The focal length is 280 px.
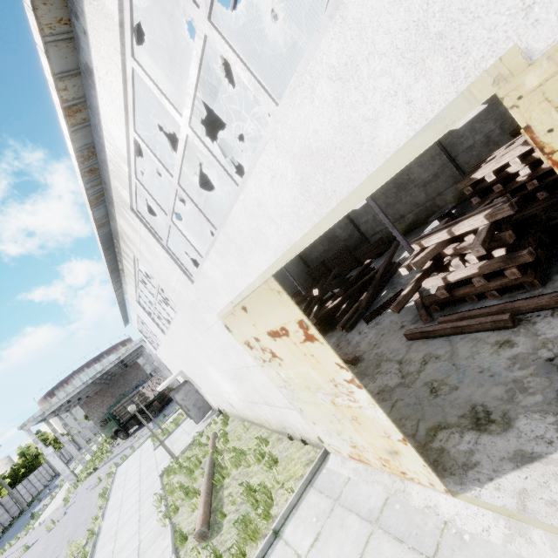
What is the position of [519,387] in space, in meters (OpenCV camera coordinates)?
(3.82, 1.72, 4.43)

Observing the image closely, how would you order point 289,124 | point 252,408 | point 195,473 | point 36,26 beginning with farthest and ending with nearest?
point 195,473 > point 252,408 > point 36,26 > point 289,124

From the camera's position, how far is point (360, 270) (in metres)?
15.2

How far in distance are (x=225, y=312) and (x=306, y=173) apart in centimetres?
381

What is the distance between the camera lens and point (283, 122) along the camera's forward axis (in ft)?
7.41

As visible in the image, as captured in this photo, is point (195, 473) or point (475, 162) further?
point (475, 162)

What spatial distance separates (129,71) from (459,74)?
143 inches

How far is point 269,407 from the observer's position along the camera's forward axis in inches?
301

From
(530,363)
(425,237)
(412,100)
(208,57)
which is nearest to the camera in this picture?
(412,100)

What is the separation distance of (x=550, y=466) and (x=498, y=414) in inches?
38.9

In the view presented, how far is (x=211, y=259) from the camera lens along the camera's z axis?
469 centimetres

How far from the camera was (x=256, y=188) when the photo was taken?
293 cm

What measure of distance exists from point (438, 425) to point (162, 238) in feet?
21.1

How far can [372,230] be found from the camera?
21.6 metres

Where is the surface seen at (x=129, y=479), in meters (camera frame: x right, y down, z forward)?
(-8.74, 11.75, 16.31)

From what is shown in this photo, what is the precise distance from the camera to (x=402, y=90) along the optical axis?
1.61 meters

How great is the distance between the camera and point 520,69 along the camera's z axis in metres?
1.25

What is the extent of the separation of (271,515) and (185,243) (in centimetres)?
1303

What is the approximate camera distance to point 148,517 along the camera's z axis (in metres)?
10.2

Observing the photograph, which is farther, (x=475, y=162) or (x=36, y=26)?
(x=475, y=162)

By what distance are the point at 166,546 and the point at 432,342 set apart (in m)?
9.14

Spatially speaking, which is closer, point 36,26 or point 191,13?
point 191,13

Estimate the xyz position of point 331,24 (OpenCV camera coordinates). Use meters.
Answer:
(0.31, -1.51, 1.66)
